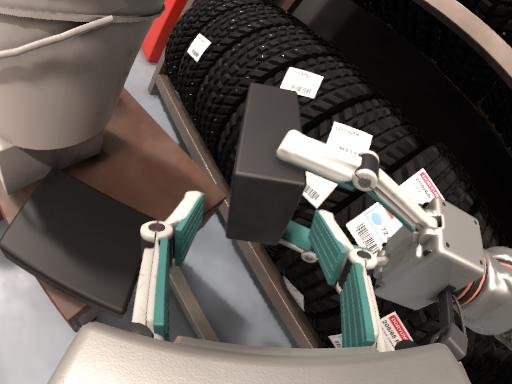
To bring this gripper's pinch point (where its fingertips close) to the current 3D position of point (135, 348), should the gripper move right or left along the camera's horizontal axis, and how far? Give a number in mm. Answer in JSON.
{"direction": "left", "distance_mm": 26}

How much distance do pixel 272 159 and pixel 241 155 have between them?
0.85 inches

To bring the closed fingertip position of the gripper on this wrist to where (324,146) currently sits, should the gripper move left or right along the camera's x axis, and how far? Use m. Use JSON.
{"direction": "right", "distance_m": 0.045}

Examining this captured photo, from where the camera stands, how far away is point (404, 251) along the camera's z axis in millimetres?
186

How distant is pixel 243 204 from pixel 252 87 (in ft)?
0.400

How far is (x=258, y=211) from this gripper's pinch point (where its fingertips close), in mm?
23

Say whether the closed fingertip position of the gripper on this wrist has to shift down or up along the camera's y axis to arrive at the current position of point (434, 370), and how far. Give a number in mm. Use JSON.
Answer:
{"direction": "down", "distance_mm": 20}

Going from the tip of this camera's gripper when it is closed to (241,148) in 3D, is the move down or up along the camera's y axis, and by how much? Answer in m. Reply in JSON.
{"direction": "up", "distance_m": 0.054}

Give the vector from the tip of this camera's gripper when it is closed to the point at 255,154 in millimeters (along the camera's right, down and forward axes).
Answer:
(-2, -49, 5)

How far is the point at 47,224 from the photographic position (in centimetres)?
19.4

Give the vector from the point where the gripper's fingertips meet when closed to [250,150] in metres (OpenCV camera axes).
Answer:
(-0.006, -0.052, 0.007)

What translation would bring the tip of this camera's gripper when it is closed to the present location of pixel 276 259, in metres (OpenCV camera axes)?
(0.078, 0.239, 0.795)

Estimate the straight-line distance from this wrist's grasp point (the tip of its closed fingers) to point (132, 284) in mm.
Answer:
147

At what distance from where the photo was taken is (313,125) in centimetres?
59.3

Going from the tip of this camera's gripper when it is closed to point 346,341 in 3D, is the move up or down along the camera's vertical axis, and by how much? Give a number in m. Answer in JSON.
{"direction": "down", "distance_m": 0.041}

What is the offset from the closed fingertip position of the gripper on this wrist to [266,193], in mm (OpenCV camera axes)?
(5, -22, 4)

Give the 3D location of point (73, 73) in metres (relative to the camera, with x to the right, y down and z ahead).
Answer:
(-0.145, -0.094, 0.152)

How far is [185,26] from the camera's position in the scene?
816mm

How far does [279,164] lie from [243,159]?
2.5 centimetres

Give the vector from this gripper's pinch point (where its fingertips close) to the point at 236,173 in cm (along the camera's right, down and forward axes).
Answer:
(-1.4, -3.5, -0.8)
